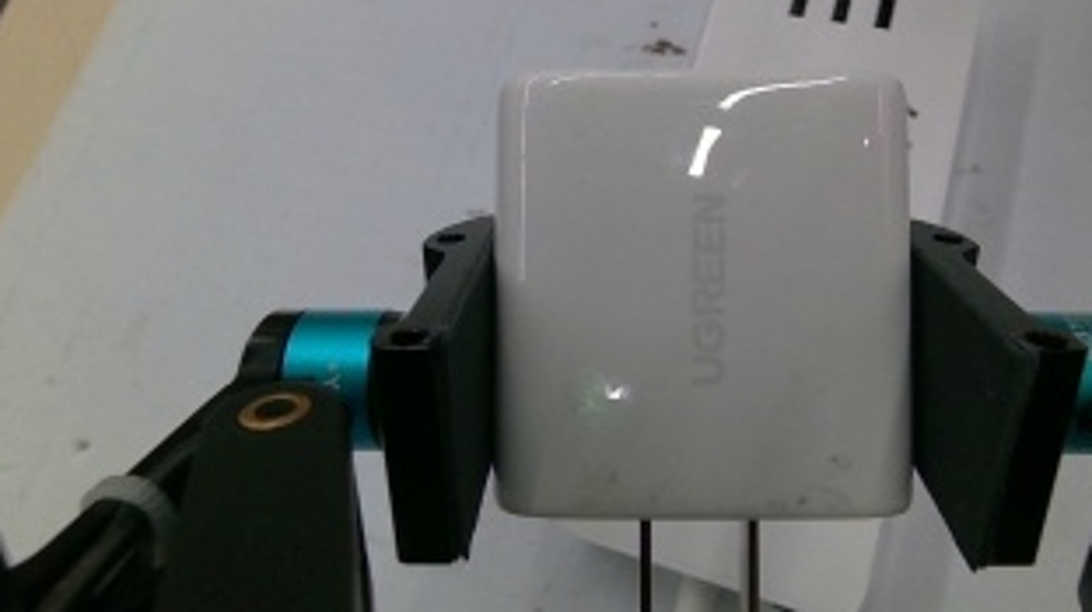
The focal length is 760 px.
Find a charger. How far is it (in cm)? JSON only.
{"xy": [701, 267], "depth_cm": 7.7}
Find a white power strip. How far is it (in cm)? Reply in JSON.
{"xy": [831, 1], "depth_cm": 25.9}
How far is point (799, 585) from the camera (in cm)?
20.0
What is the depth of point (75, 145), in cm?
33.6
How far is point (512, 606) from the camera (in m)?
0.24
